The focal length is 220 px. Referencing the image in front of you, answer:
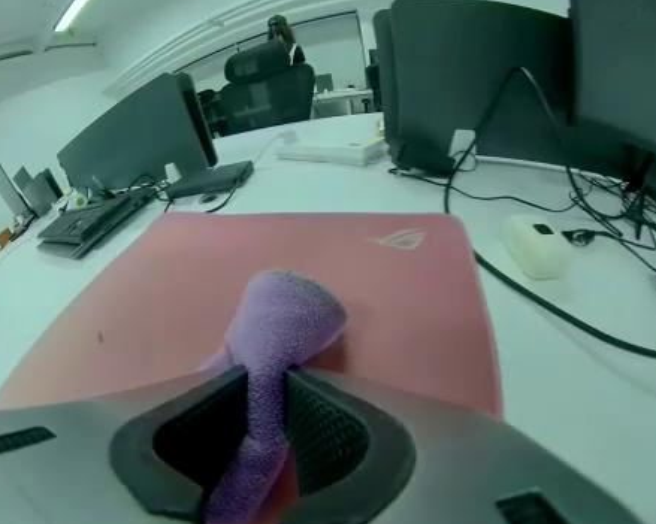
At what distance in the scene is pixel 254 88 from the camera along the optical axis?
35.04 inches

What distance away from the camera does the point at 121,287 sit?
19.9cm

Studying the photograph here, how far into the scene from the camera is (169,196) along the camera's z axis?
0.386m

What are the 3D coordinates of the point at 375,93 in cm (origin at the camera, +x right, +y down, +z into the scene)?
(56.0, -166.5, 199.5)

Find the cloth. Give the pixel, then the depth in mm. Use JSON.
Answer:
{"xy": [283, 314], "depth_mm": 106}

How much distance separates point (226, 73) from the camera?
84.6 cm

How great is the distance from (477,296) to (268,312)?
0.157 metres

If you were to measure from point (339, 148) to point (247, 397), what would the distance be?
40.8 centimetres

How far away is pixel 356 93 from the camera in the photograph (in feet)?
7.183

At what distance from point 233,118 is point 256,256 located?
115.8cm

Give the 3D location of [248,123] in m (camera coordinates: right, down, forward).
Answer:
(-0.378, -0.726, 1.000)

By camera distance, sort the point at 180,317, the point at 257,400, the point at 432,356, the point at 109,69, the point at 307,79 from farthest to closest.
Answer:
the point at 109,69, the point at 307,79, the point at 180,317, the point at 432,356, the point at 257,400

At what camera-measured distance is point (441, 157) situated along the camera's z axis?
1.008 ft

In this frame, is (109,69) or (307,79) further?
(109,69)

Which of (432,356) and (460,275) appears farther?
(460,275)

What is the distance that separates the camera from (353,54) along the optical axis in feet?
7.912

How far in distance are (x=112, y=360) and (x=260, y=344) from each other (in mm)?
162

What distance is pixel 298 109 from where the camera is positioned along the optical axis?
909mm
